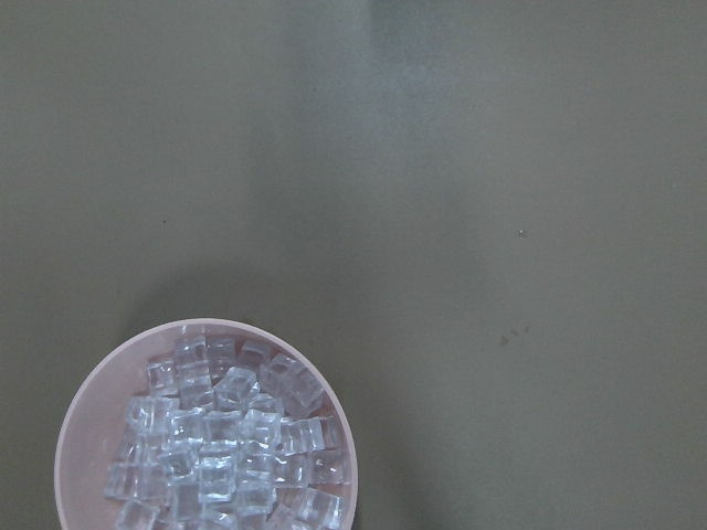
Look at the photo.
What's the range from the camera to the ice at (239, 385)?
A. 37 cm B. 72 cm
A
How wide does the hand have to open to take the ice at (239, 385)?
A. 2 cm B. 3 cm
B
